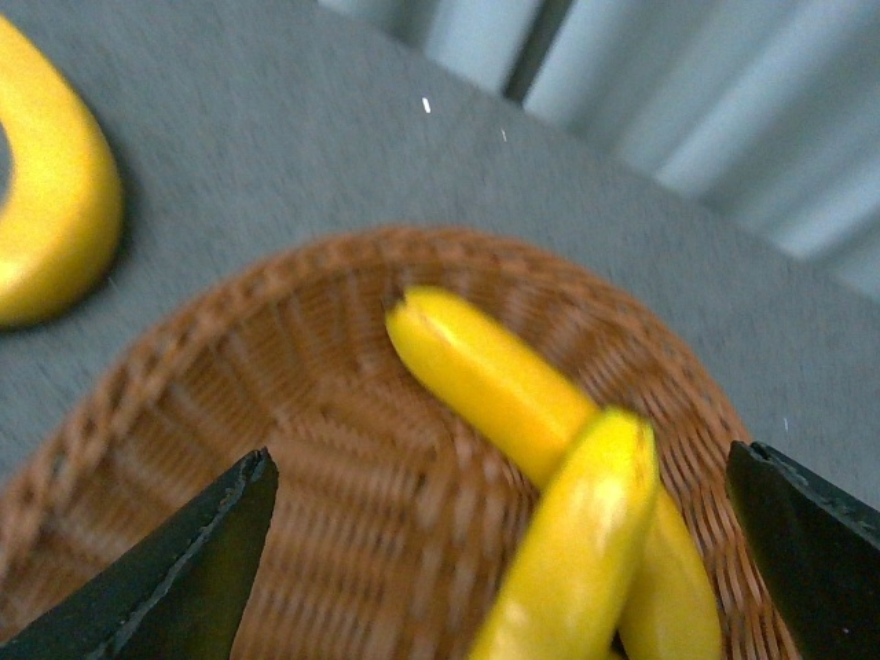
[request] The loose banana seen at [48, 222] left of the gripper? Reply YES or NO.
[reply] YES.
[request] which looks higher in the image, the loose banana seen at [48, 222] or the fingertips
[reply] In the image, the loose banana seen at [48, 222] appears higher than the fingertips.
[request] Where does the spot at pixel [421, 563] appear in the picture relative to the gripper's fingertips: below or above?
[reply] In the picture, the spot at pixel [421, 563] is below the gripper's fingertips.
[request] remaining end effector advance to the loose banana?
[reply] Projected onto the approach axis, the distance from the fingertips to the loose banana comes to 13.5 cm.
